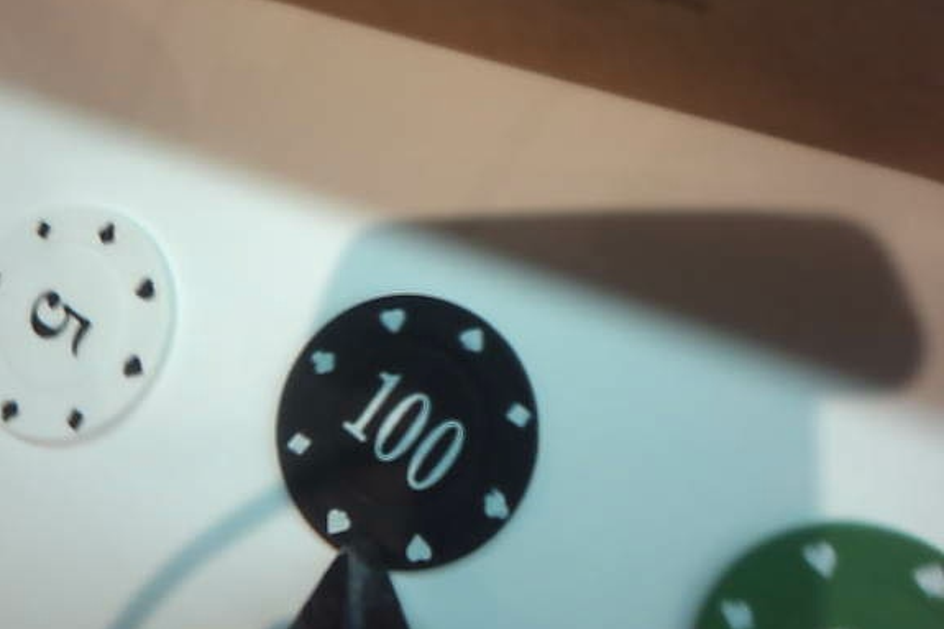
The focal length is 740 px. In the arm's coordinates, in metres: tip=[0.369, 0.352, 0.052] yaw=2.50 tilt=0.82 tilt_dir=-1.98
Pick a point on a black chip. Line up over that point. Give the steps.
Black chip: at (406, 432)
Going straight down, the gripper lands at: (385, 547)
Gap right in the image ≈ 0.002 m
Gap up in the image ≈ 0.015 m
Image right, in the arm's axes = (cos(yaw), sin(yaw)) = (cos(2.50), sin(2.50)) = (-0.801, 0.598)
Image up, in the arm's axes = (-sin(yaw), cos(yaw)) = (-0.598, -0.801)
Move = gap right * image right + gap up * image up = 0.002 * (-0.801, 0.598) + 0.015 * (-0.598, -0.801) = (-0.011, -0.011) m
New position = tip + move = (0.369, 0.352) + (-0.011, -0.011) = (0.358, 0.341) m
Length of the move = sqrt((-0.011)^2 + (-0.011)^2) = 0.016 m
Lined up before moving (within 0.02 m)? 0.016 < 0.02, so yes
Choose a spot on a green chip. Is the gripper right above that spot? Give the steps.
Green chip: at (829, 598)
Going straight down, the gripper lands at: (385, 547)
Gap right in the image ≈ 0.057 m
Gap up in the image ≈ -0.003 m
Image right, in the arm's axes = (cos(yaw), sin(yaw)) = (cos(2.50), sin(2.50)) = (-0.801, 0.598)
Image up, in the arm's axes = (-sin(yaw), cos(yaw)) = (-0.598, -0.801)
Move = gap right * image right + gap up * image up = 0.057 * (-0.801, 0.598) + (-0.003) * (-0.598, -0.801) = (-0.044, 0.036) m
New position = tip + move = (0.369, 0.352) + (-0.044, 0.036) = (0.325, 0.388) m
Length of the move = sqrt((-0.044)^2 + 0.036^2) = 0.057 m
Lined up (within 0.02 m)? 0.057 >= 0.02, so no
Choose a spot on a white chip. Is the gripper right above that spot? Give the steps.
White chip: at (68, 327)
Going straight down, the gripper lands at: (385, 547)
Gap right in the image ≈ -0.055 m
Gap up in the image ≈ 0.032 m
Image right, in the arm's axes = (cos(yaw), sin(yaw)) = (cos(2.50), sin(2.50)) = (-0.801, 0.598)
Image up, in the arm's axes = (-sin(yaw), cos(yaw)) = (-0.598, -0.801)
Move = gap right * image right + gap up * image up = -0.055 * (-0.801, 0.598) + 0.032 * (-0.598, -0.801) = (0.025, -0.059) m
New position = tip + move = (0.369, 0.352) + (0.025, -0.059) = (0.394, 0.293) m
Length of the move = sqrt(0.025^2 + (-0.059)^2) = 0.064 m
Lined up (within 0.02 m)? 0.064 >= 0.02, so no
